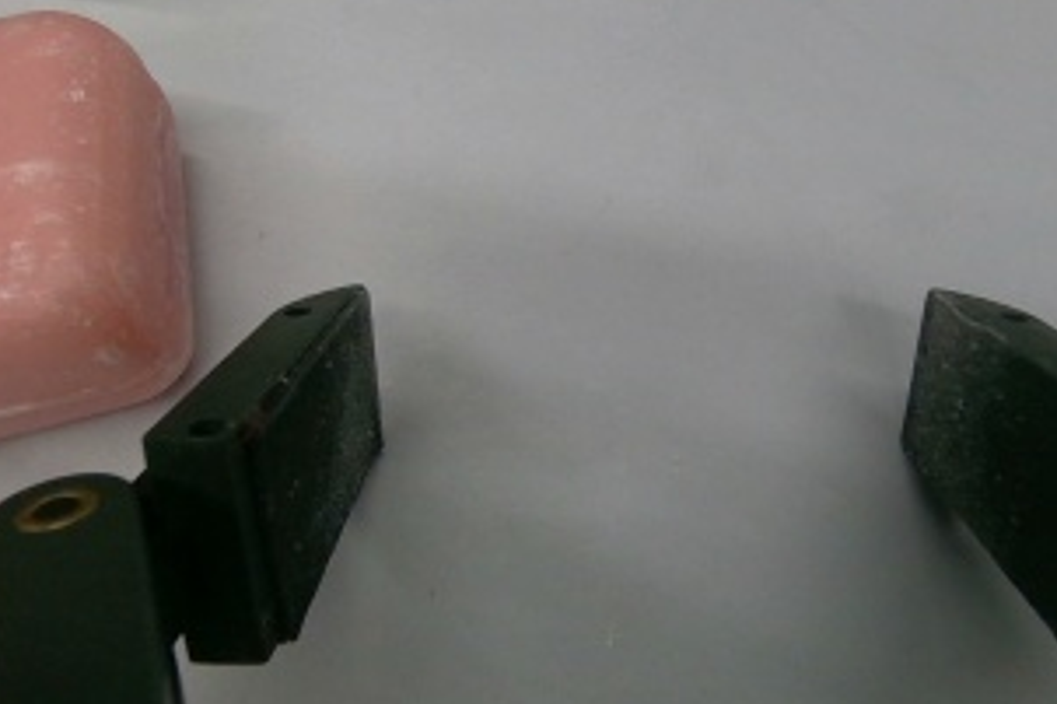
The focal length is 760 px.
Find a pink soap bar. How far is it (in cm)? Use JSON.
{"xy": [12, 183], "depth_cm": 8.7}
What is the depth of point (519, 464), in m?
0.103
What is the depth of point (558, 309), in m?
0.114
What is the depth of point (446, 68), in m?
0.137
